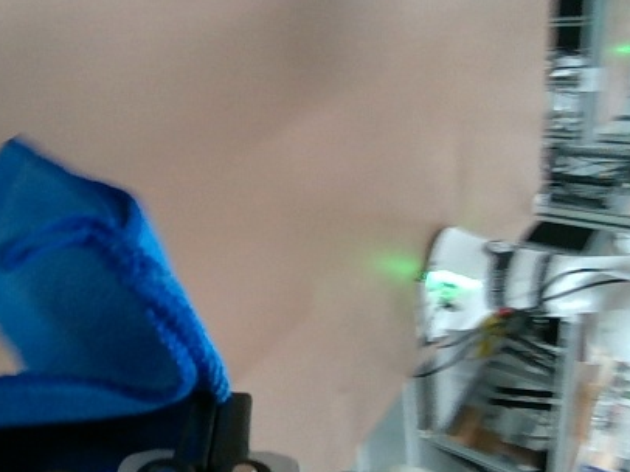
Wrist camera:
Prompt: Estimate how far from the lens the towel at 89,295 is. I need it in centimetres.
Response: 17.9 centimetres from the camera.

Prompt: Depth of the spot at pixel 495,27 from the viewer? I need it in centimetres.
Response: It's 126.3 centimetres away.

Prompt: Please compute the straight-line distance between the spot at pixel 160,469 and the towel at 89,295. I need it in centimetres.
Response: The distance is about 7.8 centimetres.

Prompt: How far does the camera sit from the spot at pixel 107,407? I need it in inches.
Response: Looks like 6.2 inches.

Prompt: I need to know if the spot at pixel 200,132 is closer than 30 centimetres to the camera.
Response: No.

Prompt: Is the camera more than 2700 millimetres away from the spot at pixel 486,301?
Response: No.

